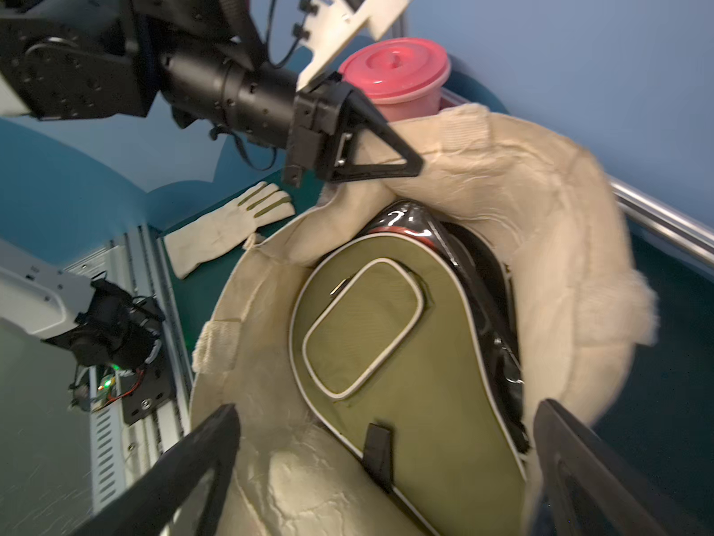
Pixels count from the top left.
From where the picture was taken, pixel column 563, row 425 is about 71 millimetres away.
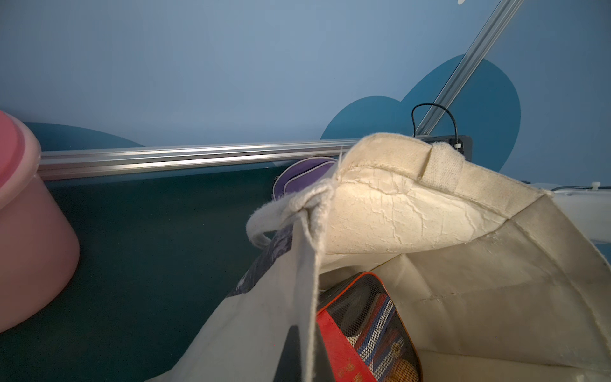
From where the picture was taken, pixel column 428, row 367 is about 280 millimetres away.
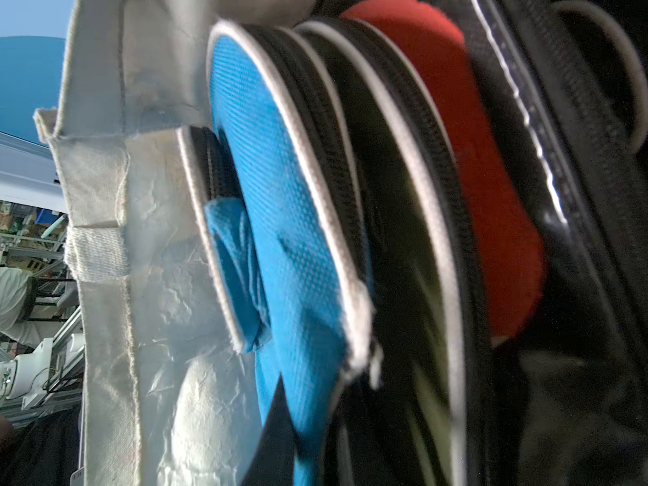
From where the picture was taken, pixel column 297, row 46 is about 75 millimetres away.
